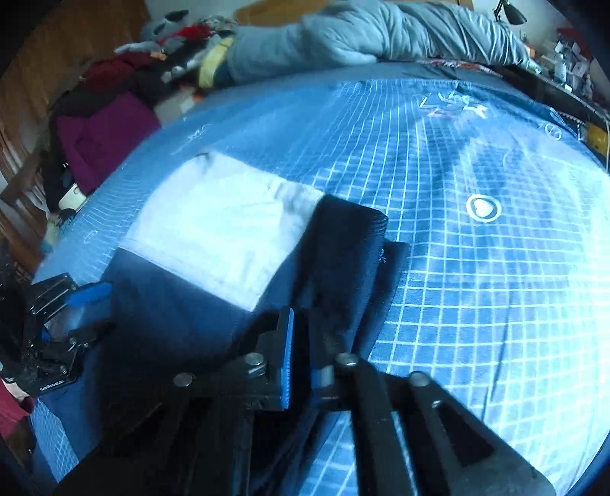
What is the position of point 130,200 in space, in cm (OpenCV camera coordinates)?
(-31.6, -10.3, 33.8)

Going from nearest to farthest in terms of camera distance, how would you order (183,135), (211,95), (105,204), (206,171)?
(206,171) → (105,204) → (183,135) → (211,95)

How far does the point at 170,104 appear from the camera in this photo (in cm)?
89.1

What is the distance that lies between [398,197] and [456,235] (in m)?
0.06

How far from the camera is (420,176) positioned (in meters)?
0.20

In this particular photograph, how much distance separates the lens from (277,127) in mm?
340

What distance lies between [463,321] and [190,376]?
0.462ft

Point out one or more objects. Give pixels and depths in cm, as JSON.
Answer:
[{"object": "bed", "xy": [477, 286], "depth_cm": 12.1}]

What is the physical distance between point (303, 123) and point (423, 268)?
29.3cm

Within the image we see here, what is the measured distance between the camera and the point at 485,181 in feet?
0.55

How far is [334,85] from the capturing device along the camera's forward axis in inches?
18.34

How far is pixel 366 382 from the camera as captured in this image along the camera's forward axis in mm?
63

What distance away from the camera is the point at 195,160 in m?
0.25

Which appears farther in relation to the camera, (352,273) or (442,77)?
(442,77)

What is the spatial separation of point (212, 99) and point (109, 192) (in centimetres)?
63.0

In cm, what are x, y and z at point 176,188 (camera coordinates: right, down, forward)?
(-13.3, -7.2, 21.6)

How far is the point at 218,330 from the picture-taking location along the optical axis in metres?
0.12
